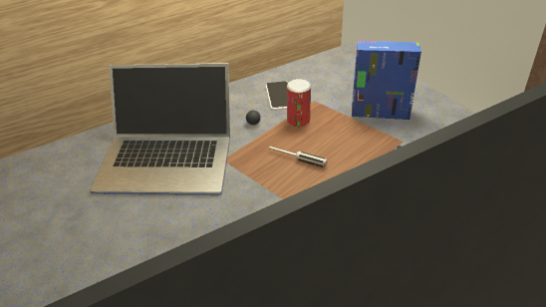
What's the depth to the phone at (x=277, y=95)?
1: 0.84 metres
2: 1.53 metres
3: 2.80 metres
2
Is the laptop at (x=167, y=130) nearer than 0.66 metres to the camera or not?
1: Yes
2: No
2
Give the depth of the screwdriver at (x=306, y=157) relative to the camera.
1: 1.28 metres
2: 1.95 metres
1
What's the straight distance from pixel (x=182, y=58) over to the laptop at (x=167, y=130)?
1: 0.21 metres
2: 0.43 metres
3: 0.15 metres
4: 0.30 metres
4
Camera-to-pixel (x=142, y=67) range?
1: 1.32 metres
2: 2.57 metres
1
